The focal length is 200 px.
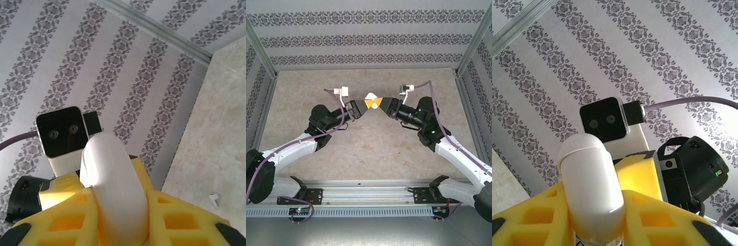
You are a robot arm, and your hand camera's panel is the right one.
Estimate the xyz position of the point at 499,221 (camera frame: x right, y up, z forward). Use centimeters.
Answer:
(-3.5, -3.0, 5.8)

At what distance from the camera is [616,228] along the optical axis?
69 millimetres

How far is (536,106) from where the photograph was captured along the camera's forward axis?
69.2 cm

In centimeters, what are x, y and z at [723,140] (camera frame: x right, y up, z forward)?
(35.4, -5.8, 69.0)

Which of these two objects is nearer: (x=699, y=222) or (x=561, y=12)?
(x=699, y=222)

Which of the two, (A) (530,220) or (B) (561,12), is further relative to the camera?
(B) (561,12)

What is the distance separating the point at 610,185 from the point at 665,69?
0.665 metres

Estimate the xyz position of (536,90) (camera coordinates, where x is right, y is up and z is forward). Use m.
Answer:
(-0.278, 0.113, 0.691)

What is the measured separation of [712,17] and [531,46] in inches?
24.24

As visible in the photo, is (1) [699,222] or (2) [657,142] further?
(2) [657,142]

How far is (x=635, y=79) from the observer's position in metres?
0.687

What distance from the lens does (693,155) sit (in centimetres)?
24.1

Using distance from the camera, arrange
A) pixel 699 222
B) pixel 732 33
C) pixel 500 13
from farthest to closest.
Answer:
1. pixel 732 33
2. pixel 500 13
3. pixel 699 222

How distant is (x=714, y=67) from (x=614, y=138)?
0.615 metres

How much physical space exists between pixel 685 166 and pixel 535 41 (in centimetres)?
66.9

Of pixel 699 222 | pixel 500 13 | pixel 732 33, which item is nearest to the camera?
pixel 699 222

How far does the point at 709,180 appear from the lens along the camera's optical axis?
9.37 inches

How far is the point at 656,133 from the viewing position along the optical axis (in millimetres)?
691

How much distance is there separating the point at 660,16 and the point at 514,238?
76.0 cm

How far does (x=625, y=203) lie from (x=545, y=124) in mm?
666

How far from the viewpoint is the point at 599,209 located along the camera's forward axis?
0.068m

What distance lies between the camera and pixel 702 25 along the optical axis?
68.3 cm

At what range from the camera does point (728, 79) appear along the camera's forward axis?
68.4cm
